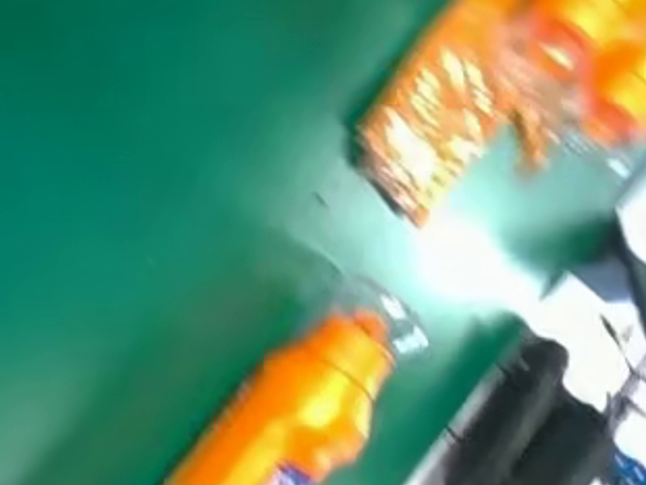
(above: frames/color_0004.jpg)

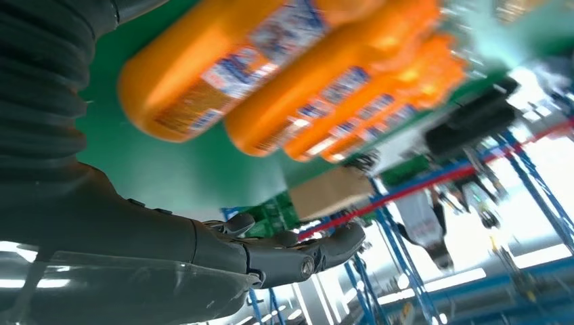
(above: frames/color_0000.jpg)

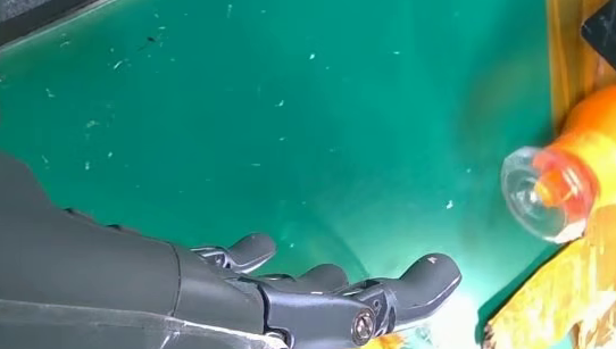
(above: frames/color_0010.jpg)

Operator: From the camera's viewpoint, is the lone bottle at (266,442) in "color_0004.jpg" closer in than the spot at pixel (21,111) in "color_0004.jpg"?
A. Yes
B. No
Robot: B
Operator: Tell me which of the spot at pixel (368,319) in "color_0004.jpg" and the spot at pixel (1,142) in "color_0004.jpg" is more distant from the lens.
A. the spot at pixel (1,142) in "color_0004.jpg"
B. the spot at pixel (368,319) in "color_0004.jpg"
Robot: B
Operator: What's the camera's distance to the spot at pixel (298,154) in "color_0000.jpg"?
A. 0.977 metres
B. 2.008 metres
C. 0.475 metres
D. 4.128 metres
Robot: C
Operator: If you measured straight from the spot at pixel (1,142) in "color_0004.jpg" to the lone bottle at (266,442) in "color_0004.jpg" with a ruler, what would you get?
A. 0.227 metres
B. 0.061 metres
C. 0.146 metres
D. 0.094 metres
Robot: A
